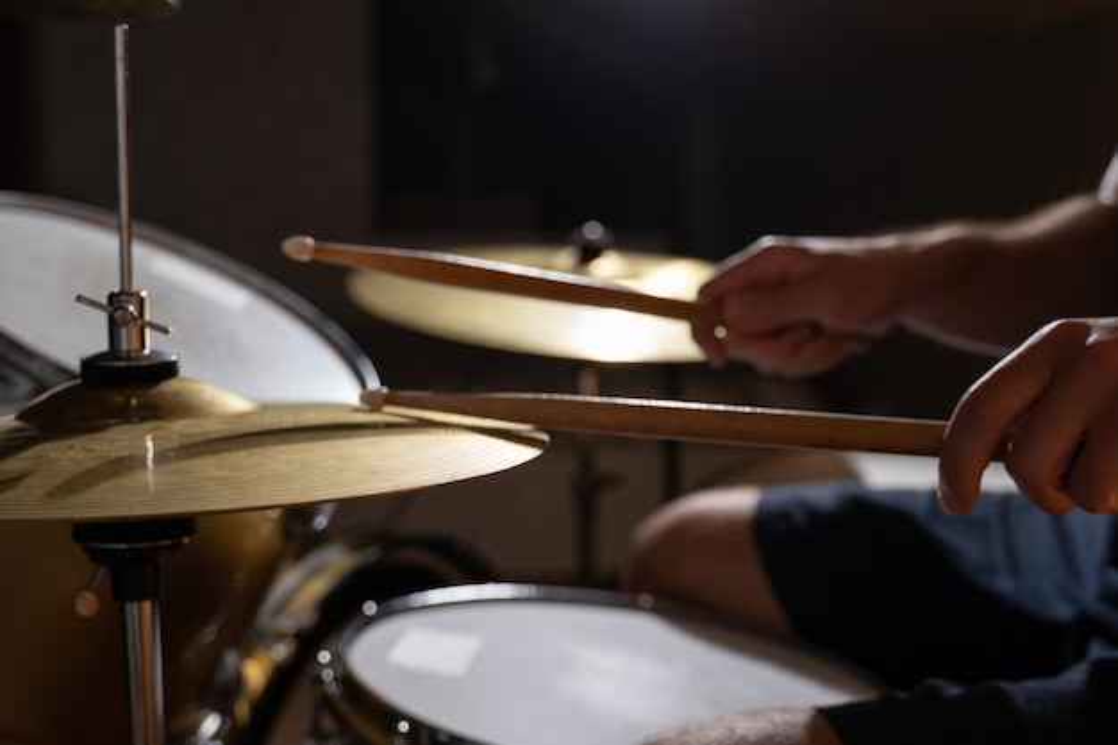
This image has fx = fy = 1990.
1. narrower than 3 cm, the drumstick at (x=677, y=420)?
Yes.
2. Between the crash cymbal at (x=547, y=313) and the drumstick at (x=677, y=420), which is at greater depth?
The more distant is the crash cymbal.
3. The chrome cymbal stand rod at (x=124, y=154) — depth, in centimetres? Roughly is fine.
The camera is 105 cm from the chrome cymbal stand rod at (x=124, y=154).
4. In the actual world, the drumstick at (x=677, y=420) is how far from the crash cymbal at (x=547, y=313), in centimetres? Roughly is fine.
roughly 79 cm
